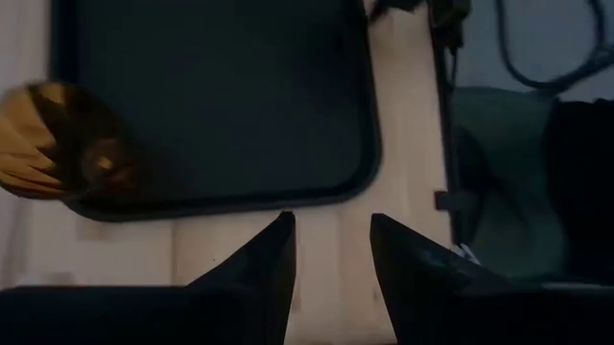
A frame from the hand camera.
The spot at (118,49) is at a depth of 13.6 in.
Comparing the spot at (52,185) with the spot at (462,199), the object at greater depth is the spot at (462,199).
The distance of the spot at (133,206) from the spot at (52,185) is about 3.6 in.
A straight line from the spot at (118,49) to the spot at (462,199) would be 17.7 in long.
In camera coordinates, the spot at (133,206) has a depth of 12.6 in.
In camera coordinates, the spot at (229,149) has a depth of 13.9 in.
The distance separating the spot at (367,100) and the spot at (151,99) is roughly 10.2 in.
